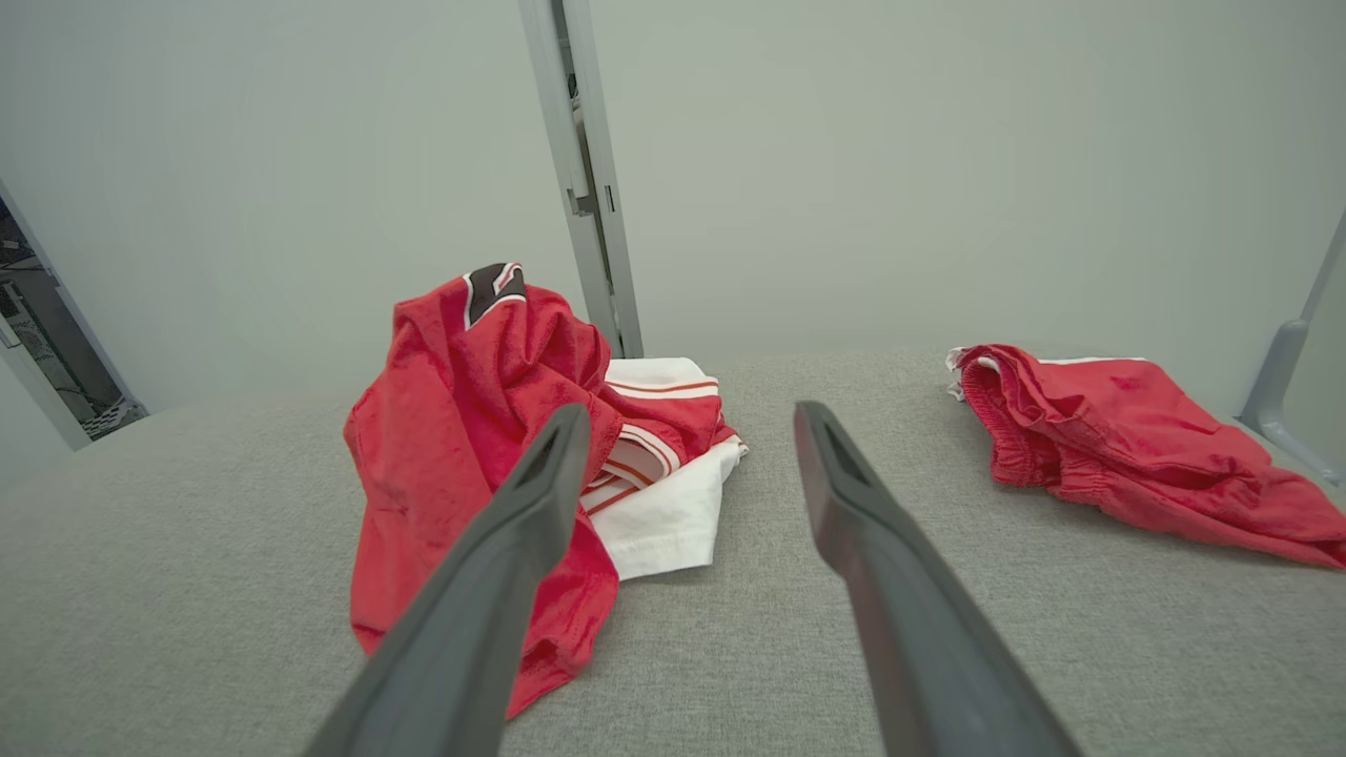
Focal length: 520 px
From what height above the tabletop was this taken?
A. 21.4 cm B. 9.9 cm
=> A
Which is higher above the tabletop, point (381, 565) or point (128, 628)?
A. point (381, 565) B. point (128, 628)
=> A
